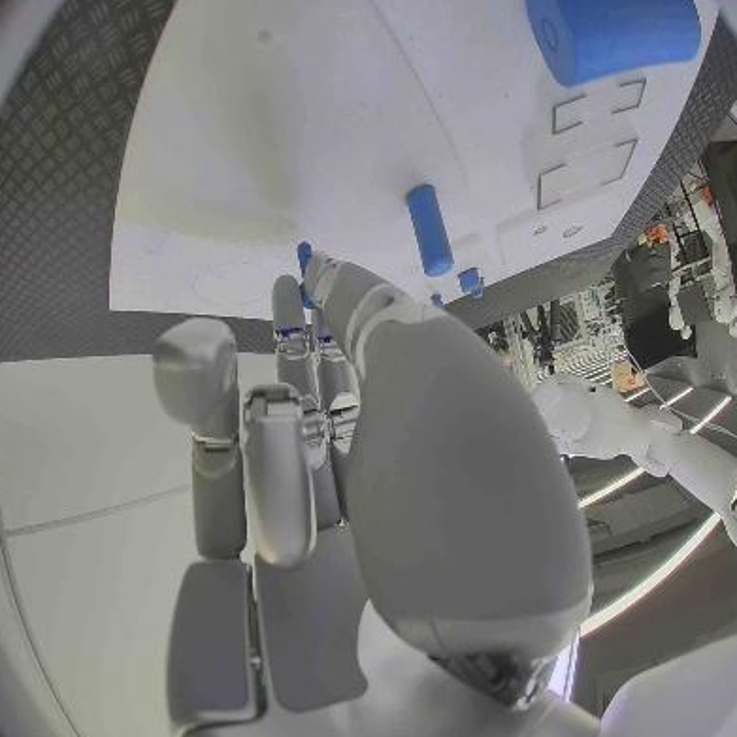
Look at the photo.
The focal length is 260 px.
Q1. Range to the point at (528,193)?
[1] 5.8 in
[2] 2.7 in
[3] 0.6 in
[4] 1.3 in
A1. [1]

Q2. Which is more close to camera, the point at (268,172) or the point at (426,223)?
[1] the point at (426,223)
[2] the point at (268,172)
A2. [2]

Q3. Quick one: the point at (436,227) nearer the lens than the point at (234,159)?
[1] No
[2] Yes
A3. [1]

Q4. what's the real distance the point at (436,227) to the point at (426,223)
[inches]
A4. 0.2 in

